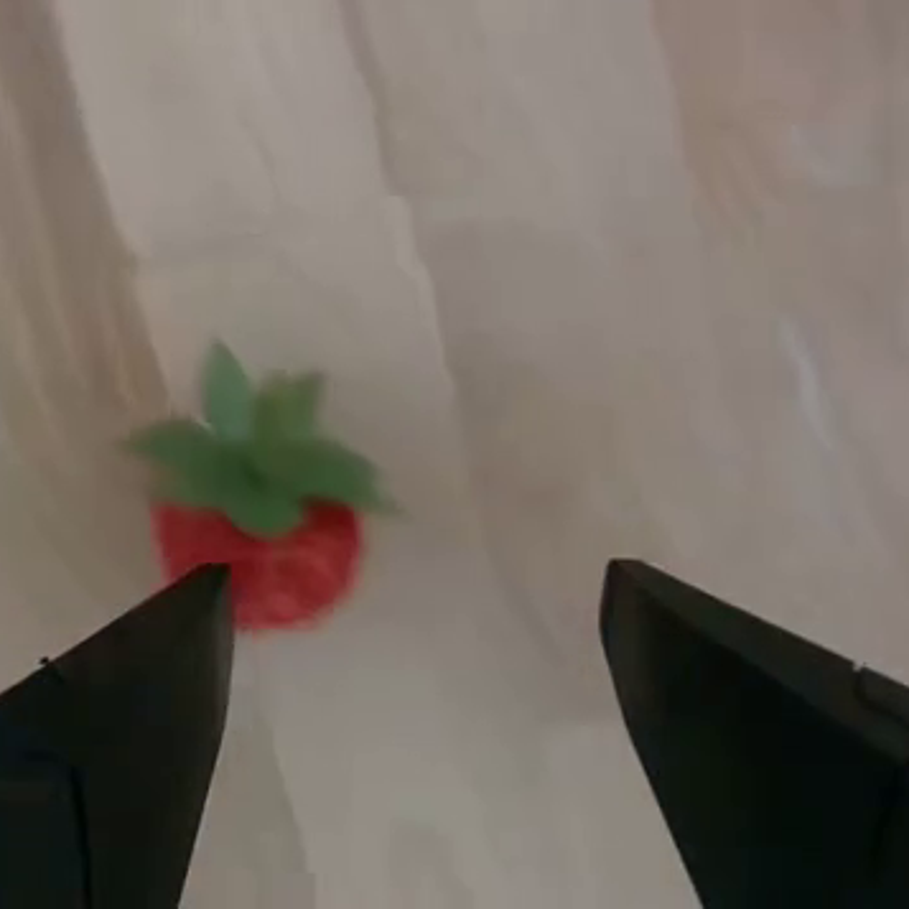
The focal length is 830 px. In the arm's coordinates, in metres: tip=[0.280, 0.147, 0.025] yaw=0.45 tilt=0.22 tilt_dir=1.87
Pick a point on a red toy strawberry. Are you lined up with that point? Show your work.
Red toy strawberry: pixel (260, 513)
Spot straight below the gripper: (392, 537)
Error right in the image ≈ -0.021 m
Error up in the image ≈ 0.010 m
Image right, in the arm's axes = (cos(yaw), sin(yaw)) = (cos(0.45), sin(0.45)) = (0.900, 0.435)
Image up, in the arm's axes = (-sin(yaw), cos(yaw)) = (-0.435, 0.900)
Move = error right × image right + error up × image up = -0.021 × (0.900, 0.435) + 0.010 × (-0.435, 0.900) = (-0.023, 0.000) m
Target = tip + move = (0.280, 0.147) + (-0.023, 0.000) = (0.257, 0.147) m
Length of the move = √((-0.023)² + 0.000²) = 0.023 m
Lined up (within 0.02 m)? 0.023 ≥ 0.02, so no
